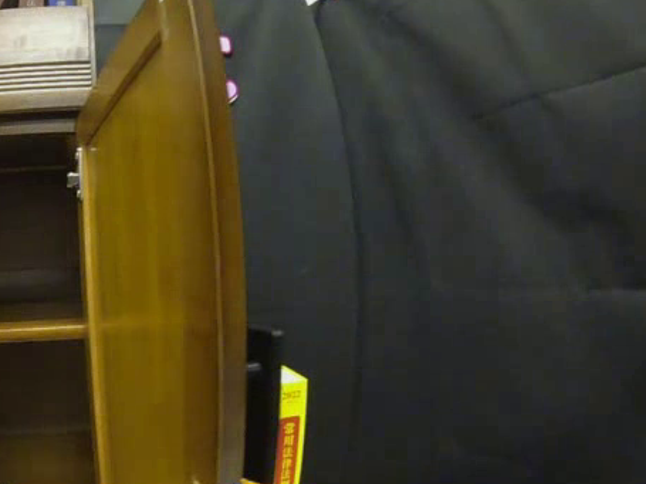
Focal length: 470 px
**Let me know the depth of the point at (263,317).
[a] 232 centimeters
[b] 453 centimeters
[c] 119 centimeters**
c

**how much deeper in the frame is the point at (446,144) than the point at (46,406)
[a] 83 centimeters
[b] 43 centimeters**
b

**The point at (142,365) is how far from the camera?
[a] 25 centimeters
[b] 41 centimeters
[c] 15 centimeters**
a

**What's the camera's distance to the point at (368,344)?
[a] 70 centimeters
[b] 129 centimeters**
b

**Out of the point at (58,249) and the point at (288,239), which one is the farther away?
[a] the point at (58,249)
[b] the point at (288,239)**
b

